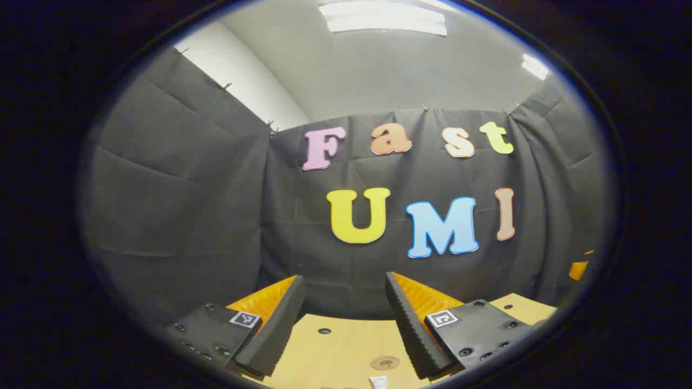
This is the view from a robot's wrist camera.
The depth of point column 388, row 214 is 40 inches.
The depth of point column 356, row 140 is 51 inches.
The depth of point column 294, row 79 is 98 inches.
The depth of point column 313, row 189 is 48 inches.
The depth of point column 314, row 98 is 115 inches.
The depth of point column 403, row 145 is 47 inches.
